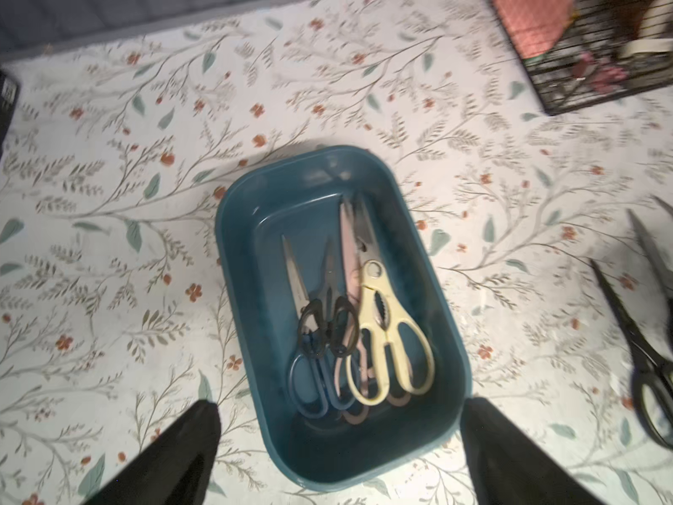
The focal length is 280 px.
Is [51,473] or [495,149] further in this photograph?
[495,149]

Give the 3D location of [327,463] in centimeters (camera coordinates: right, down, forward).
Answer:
(-0.7, 15.4, 22.0)

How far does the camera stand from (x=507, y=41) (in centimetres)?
38.1

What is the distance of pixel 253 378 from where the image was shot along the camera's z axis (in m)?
0.21

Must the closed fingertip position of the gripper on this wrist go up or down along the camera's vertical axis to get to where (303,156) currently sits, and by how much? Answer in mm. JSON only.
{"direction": "up", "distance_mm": 132}

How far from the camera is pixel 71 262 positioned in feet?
0.97

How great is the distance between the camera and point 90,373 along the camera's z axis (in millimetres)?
271

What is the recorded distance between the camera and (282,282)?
0.964 ft

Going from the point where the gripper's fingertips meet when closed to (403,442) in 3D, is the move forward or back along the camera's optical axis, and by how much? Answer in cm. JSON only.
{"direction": "forward", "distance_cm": 12.2}

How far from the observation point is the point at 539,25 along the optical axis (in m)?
0.34

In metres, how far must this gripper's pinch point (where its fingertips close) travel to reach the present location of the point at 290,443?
0.16

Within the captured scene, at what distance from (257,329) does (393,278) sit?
14.2 cm

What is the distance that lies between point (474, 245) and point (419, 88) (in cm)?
20.1

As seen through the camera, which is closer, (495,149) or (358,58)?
(495,149)

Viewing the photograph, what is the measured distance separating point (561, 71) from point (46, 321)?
64.5 cm

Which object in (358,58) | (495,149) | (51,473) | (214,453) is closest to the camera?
(214,453)

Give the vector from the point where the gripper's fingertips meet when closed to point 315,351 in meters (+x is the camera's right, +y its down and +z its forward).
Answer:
(-0.020, 0.038, 0.171)

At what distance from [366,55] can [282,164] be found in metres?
0.22

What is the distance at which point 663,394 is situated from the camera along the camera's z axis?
0.27 m

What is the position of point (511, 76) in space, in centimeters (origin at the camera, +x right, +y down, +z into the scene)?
(22.9, -21.6, 36.8)

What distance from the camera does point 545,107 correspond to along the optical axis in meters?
0.35

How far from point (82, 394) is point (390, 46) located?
0.50 metres

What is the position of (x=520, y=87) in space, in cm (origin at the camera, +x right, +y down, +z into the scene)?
(23.8, -20.0, 36.4)

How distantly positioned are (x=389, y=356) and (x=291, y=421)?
0.346ft

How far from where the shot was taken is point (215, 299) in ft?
0.95

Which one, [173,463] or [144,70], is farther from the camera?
[144,70]

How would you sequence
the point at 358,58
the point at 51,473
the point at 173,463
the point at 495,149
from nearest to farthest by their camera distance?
1. the point at 173,463
2. the point at 51,473
3. the point at 495,149
4. the point at 358,58
